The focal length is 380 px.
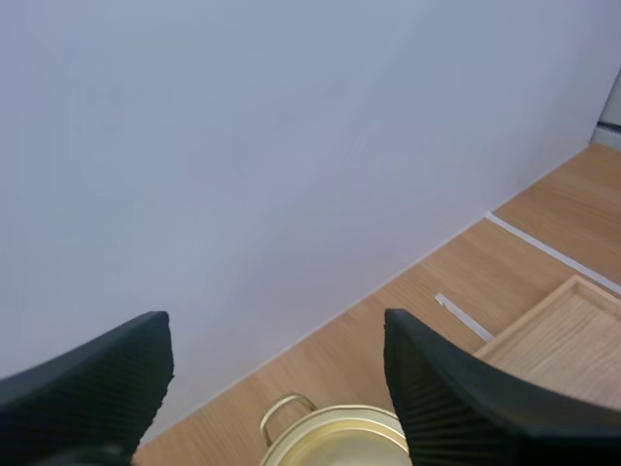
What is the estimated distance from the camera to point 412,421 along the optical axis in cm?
8.9

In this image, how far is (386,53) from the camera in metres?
0.311

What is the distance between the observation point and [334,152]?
0.339m

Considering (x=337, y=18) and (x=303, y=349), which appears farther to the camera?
(x=303, y=349)

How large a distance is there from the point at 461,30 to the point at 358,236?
0.737ft

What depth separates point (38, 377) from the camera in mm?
71

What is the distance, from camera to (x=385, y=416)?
32.6cm

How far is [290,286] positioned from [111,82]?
0.853 feet

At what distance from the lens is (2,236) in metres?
0.229

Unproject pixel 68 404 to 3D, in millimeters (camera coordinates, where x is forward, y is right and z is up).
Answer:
(71, -47, -33)

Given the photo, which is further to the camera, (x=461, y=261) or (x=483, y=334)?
(x=461, y=261)

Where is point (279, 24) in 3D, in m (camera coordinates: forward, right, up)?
(0.250, -0.025, 0.138)

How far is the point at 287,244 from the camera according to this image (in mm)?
372

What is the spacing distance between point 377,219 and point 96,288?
28.4 cm

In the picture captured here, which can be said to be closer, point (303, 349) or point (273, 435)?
point (273, 435)

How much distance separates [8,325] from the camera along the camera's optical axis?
0.857 ft

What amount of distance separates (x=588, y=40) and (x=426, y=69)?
28.7 cm

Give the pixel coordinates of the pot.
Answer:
[335, 442]
